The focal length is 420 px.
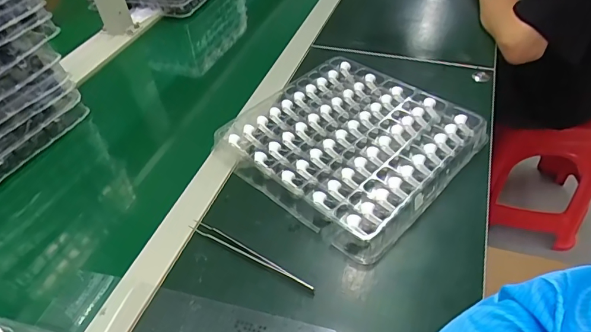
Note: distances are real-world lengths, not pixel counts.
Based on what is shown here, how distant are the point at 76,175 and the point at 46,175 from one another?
48mm

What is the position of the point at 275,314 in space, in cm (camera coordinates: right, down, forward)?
(-1.8, 13.8, 38.8)

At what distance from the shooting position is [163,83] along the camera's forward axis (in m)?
1.011

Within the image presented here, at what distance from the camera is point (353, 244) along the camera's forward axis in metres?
0.443

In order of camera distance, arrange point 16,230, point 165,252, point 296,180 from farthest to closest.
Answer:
1. point 16,230
2. point 296,180
3. point 165,252

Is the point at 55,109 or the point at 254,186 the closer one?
the point at 254,186

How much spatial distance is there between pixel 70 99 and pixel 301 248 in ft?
1.408

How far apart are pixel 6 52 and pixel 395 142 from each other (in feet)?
1.642

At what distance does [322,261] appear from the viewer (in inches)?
16.78

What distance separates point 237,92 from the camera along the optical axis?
6.150 feet

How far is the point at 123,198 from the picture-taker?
78.2 cm

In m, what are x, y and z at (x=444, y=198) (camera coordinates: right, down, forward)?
(0.169, 0.038, 0.477)

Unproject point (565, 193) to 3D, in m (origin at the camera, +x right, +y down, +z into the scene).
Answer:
(0.889, 0.091, 1.377)

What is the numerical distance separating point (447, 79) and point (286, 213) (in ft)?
1.164

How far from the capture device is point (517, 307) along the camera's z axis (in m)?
0.323

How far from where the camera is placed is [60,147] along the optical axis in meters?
0.618

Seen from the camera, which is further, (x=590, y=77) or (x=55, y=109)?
(x=590, y=77)

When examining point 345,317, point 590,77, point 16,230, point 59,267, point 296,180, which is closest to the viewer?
point 345,317

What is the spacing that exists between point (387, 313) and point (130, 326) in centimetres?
23.7

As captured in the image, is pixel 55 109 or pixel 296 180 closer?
pixel 296 180

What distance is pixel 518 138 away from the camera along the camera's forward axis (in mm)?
1018

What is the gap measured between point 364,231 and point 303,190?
9.3 cm

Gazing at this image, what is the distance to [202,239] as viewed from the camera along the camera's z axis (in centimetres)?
45.2
